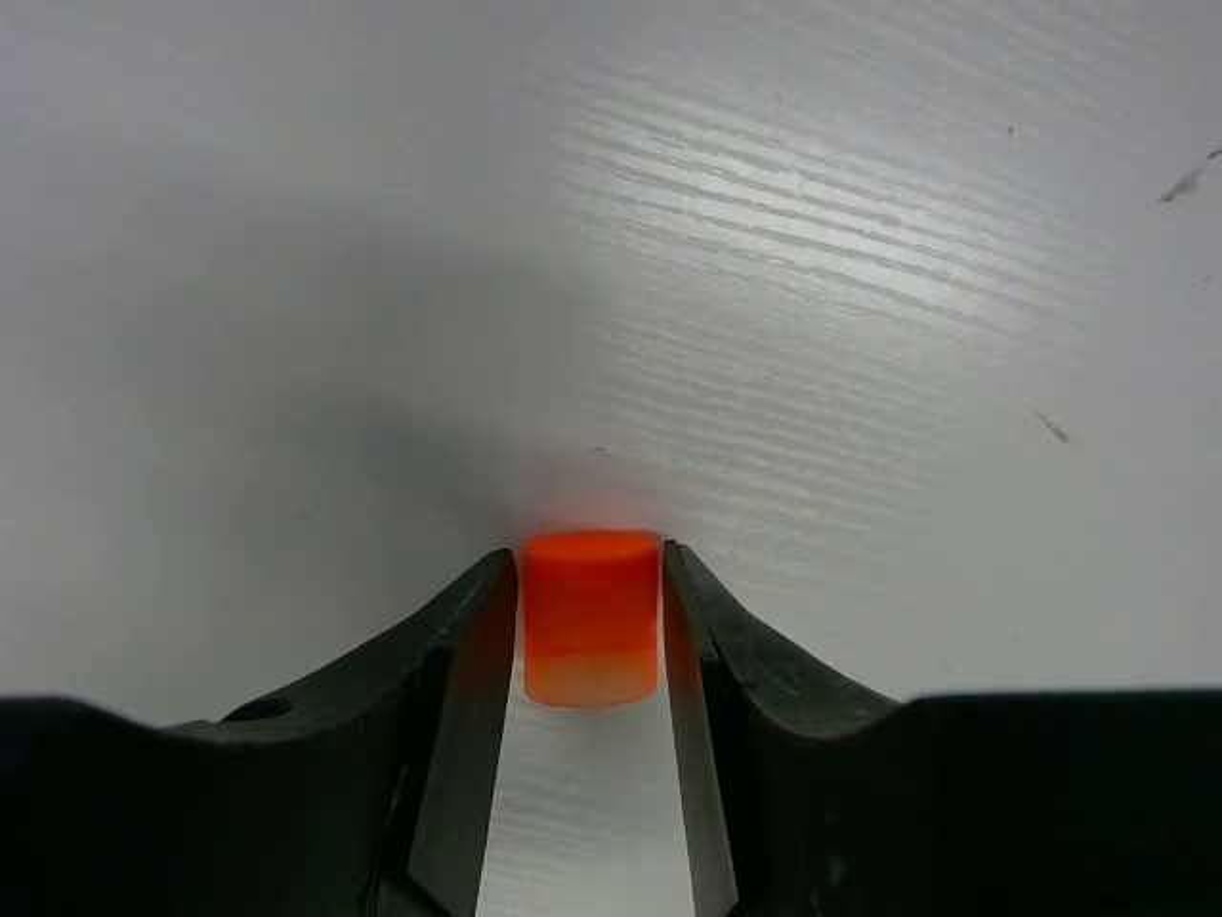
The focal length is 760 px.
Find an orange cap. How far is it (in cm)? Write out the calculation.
Position in the image: (587, 581)
Edge pixels: (590, 532), (590, 707)
Apparent size = 707 − 532 = 175 px
Real size ≈ 3.6 cm
Distance from the camera = focal length × real size ÷ apparent size = 760 × 3.6 ÷ 175 = 15.6 cm
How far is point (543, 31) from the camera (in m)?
0.130
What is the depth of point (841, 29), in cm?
13.5
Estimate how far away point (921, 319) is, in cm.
14.9
